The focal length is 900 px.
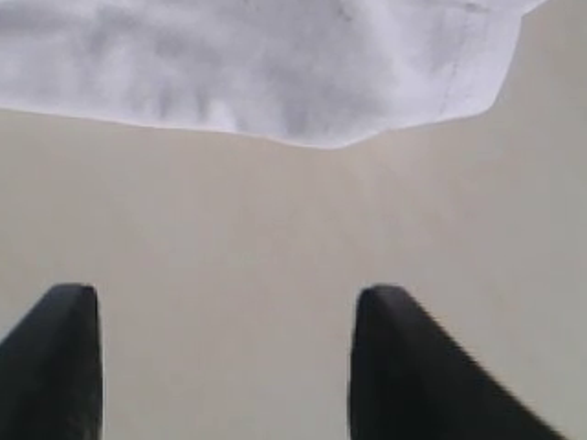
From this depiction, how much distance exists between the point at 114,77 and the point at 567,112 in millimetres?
162

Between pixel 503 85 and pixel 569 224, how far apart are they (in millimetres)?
54

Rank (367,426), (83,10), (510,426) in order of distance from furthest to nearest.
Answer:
(83,10)
(367,426)
(510,426)

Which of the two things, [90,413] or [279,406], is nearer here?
[90,413]

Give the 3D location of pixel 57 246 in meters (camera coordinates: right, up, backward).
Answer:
(-0.080, -0.009, -0.306)

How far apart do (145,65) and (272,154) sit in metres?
0.05

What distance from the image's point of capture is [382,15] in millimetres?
318

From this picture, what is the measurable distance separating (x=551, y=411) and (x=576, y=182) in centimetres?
8.0

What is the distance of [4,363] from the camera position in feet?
0.31

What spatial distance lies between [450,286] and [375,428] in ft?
0.73

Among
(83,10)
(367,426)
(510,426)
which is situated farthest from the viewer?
(83,10)

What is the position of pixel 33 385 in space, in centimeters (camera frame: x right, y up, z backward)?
(-2.5, -1.6, -9.0)

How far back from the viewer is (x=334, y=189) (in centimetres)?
32.0

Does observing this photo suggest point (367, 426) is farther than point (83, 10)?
No

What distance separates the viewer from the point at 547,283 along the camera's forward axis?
13.12 inches

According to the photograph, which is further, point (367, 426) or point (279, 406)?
point (279, 406)

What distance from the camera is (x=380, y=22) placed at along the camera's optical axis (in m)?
0.32

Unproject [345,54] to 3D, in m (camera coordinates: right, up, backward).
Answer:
(0.019, 0.058, -0.317)

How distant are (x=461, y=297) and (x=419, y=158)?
0.05m

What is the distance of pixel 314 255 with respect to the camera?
32.0 centimetres

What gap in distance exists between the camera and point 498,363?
33.2cm

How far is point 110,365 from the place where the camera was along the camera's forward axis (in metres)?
0.31

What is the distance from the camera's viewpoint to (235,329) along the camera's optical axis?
317 millimetres
